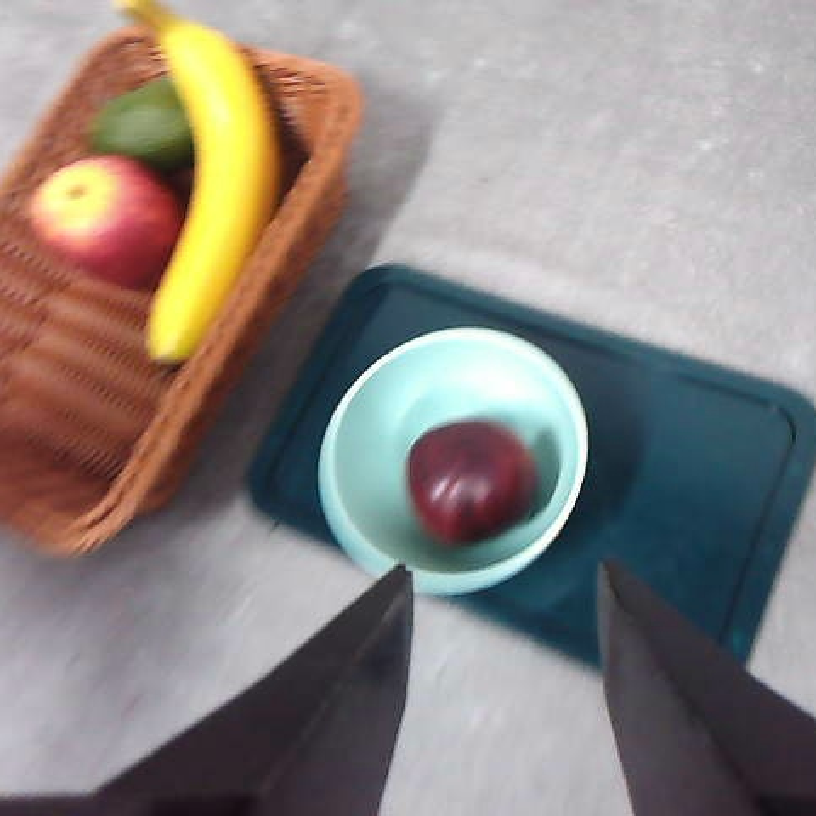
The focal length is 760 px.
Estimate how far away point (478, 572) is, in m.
0.321
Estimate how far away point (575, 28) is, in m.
0.491
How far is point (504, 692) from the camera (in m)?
0.358
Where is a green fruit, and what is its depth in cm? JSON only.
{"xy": [145, 124], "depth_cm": 43.8}
